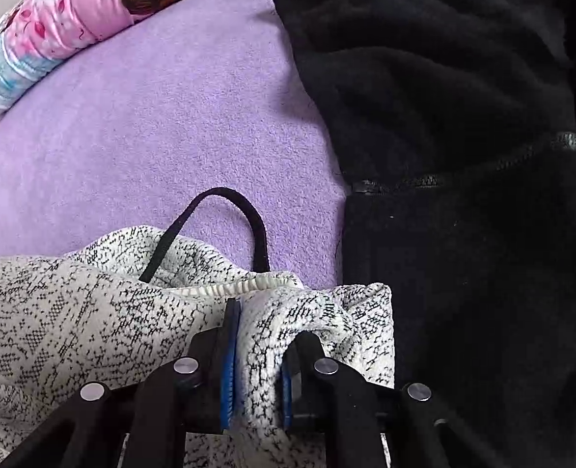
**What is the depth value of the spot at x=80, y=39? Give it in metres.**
0.386

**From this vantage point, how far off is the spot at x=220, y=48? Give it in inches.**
11.0

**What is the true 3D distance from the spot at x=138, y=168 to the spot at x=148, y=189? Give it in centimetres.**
3.0

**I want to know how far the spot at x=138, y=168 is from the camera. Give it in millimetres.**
234

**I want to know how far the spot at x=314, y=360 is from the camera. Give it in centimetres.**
8.4

